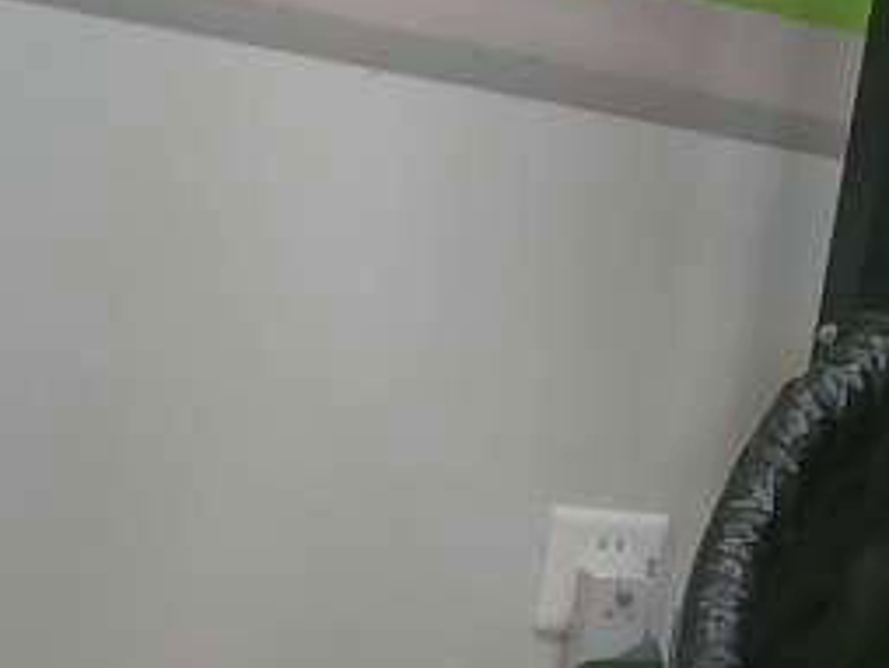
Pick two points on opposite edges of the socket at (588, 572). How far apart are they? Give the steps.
True span: about 8.0 cm
Opposite edges: (544, 568), (662, 580)
Span in pixels = sqrt((662 - 544)^2 + (580 - 568)^2) = 119 px
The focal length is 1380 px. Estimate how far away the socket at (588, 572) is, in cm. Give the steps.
Depth = focal length * true span / span in pixels = 1380 * 8.0 / 119 = 92.8 cm
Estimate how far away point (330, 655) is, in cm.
86.0
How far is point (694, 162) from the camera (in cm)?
90.7
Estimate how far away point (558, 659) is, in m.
0.91
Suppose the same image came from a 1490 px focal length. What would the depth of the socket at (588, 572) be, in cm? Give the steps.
Depth = focal length * true span / span in pixels = 1490 * 8.0 / 119 = 100.2 cm
